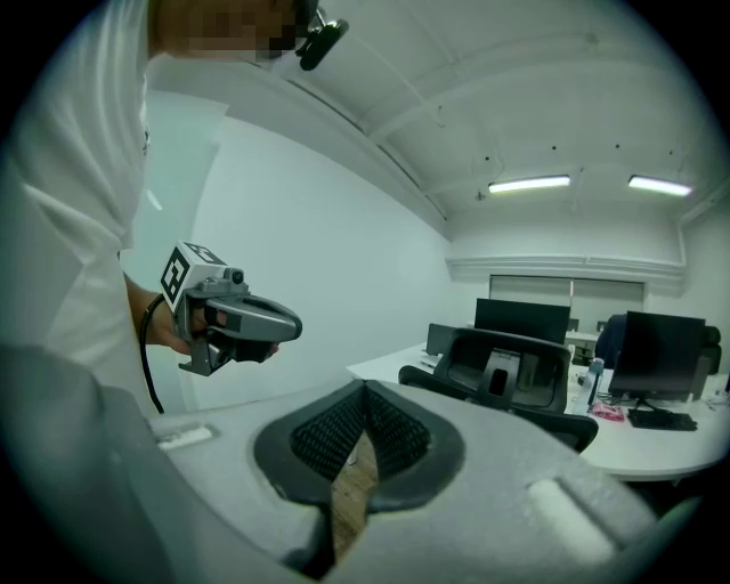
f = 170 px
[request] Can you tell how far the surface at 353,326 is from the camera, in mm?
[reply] 2053 millimetres
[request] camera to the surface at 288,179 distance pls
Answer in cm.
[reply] 141.8 centimetres
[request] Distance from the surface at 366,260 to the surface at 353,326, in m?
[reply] 0.848 metres
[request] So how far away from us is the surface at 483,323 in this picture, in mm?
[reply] 1098 millimetres
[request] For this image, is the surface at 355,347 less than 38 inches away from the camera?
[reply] no
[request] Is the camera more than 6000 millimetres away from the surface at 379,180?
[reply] no
